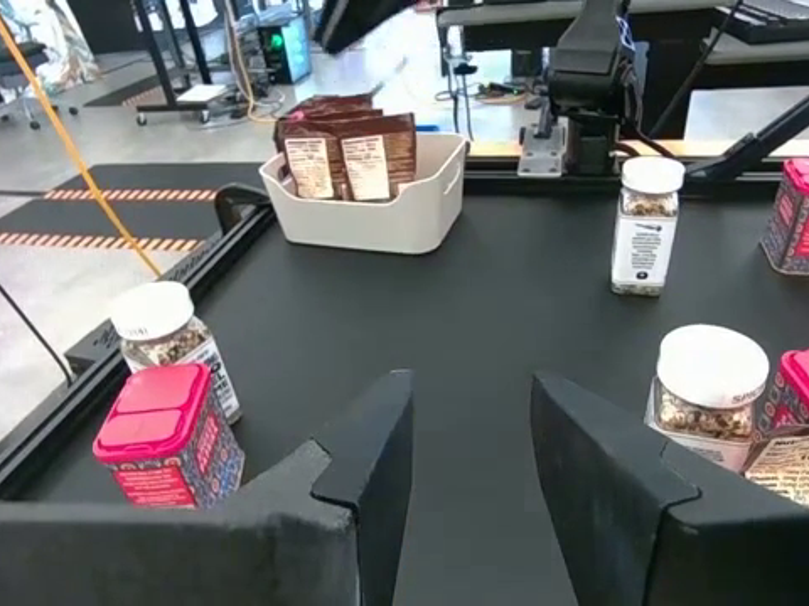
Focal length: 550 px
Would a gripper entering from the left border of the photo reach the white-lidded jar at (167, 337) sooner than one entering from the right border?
yes
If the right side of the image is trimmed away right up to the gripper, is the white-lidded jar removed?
no
